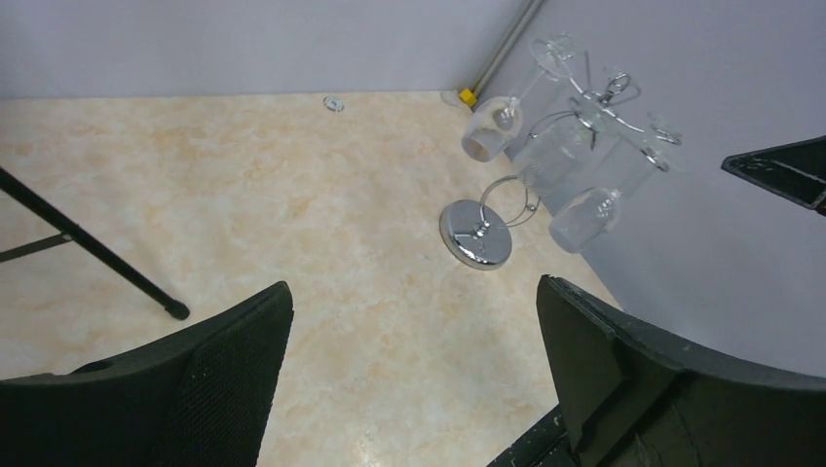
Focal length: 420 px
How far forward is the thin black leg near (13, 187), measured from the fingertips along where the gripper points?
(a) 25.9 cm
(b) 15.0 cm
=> (b) 15.0 cm
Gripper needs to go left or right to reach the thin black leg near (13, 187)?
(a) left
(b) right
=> (a) left
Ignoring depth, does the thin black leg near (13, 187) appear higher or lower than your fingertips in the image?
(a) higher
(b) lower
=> (a) higher
